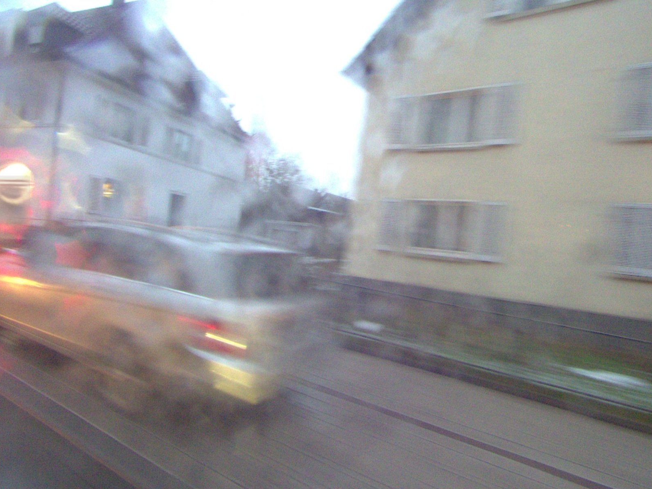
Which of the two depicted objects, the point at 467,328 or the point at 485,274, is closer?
the point at 467,328

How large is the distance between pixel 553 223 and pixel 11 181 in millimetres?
21934

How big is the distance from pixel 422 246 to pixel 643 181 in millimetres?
4533

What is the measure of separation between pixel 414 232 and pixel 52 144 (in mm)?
16062

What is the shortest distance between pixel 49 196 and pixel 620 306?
66.1ft

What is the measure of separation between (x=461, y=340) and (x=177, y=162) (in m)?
20.5

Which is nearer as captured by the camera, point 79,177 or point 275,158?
point 79,177

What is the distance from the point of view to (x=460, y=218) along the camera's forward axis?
30.8ft

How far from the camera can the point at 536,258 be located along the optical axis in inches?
310

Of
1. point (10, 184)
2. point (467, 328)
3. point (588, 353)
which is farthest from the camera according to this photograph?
point (10, 184)

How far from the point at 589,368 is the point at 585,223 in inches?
121

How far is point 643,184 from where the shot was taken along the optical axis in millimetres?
6879

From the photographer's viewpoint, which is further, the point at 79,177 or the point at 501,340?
the point at 79,177

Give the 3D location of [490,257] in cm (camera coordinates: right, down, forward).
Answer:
(349, 27, 834)

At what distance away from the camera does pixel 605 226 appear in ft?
23.5

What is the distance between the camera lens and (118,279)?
11.2ft

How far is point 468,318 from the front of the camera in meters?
7.56

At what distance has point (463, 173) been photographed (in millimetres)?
8908

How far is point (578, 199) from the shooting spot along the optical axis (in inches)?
295

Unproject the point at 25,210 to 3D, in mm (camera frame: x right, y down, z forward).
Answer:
(-13839, -1515, 19435)

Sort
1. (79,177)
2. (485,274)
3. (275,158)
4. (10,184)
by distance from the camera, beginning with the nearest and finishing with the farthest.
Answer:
1. (485,274)
2. (79,177)
3. (10,184)
4. (275,158)

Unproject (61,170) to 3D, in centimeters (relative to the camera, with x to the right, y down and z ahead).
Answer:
(-1095, -293, 1745)

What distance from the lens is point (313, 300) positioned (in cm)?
368
